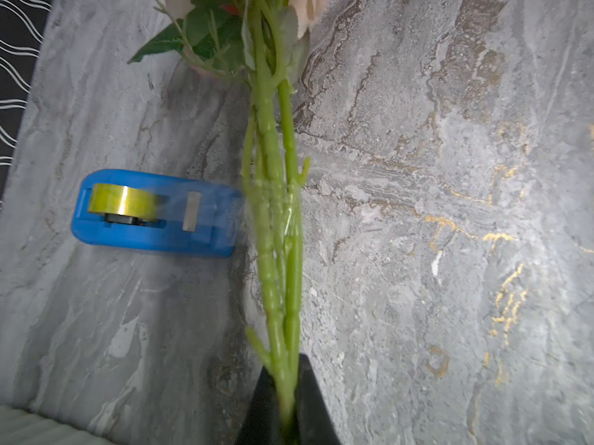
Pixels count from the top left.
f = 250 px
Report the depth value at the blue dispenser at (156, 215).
174 millimetres
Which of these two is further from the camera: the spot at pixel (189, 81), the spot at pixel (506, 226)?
the spot at pixel (189, 81)
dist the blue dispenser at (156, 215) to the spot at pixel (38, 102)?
268 millimetres
